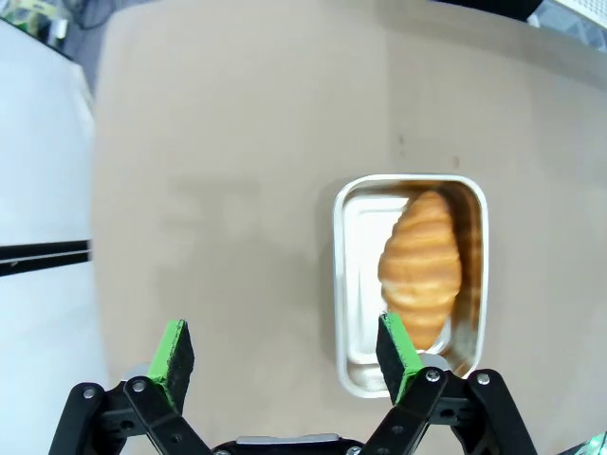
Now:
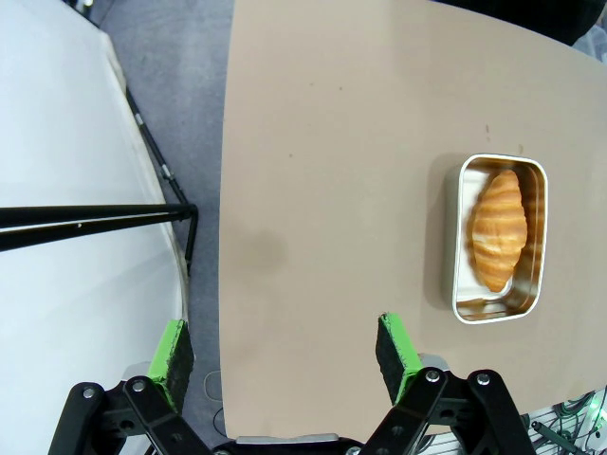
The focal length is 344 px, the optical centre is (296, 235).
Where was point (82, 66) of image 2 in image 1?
[51, 100]
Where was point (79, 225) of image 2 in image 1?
[15, 263]
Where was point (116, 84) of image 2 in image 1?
[87, 116]
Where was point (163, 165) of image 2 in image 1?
hidden
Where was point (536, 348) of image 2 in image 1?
hidden
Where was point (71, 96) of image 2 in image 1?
[36, 131]
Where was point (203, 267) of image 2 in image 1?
hidden
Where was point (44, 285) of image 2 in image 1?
out of view
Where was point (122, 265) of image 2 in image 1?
[86, 300]
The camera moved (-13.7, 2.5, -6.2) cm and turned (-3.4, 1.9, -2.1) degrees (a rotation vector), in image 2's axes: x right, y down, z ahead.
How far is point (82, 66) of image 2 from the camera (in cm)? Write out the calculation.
Match in image 1: (51, 100)
Lens distortion: too large to triangulate
Depth ≈ 95.1 cm
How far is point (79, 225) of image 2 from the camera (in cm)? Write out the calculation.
Match in image 1: (15, 263)
Lens distortion: too large to triangulate
Depth ≈ 51.3 cm
